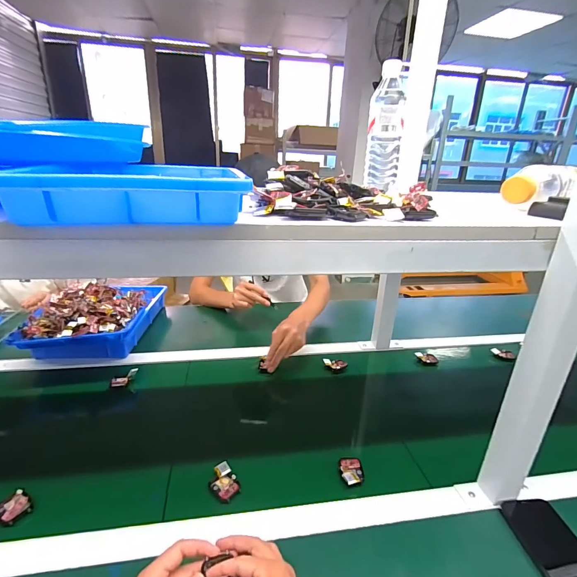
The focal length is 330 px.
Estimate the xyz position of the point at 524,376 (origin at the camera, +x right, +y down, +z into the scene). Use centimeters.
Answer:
(31.3, 11.6, 44.6)

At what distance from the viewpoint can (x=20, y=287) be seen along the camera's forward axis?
1.02 m

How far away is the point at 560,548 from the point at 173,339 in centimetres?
87.9

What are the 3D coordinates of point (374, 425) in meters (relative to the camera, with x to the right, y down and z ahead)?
(0.247, 0.395, 0.967)

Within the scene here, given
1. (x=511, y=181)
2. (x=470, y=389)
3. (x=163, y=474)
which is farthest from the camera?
(x=470, y=389)

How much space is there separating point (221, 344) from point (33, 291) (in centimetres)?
62.5

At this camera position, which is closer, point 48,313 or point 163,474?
point 163,474

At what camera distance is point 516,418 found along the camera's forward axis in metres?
0.46

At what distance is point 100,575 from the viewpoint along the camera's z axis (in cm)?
40.8

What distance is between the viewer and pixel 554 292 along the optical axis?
1.314 feet

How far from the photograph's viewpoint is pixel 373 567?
426mm

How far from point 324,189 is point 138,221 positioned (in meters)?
0.22

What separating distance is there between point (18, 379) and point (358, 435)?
883 millimetres

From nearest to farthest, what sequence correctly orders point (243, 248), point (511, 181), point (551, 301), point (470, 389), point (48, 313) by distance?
1. point (243, 248)
2. point (551, 301)
3. point (511, 181)
4. point (48, 313)
5. point (470, 389)

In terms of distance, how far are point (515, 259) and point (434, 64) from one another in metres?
0.49

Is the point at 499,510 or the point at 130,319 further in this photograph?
the point at 130,319

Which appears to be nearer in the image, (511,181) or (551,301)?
(551,301)

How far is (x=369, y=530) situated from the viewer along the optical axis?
0.46 m

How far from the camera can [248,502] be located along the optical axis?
497 mm

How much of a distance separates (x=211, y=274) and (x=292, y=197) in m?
0.13

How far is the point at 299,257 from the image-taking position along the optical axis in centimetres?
35.7

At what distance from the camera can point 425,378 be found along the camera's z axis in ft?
2.82

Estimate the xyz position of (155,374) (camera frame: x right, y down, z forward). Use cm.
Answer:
(-31.5, 20.2, 78.8)
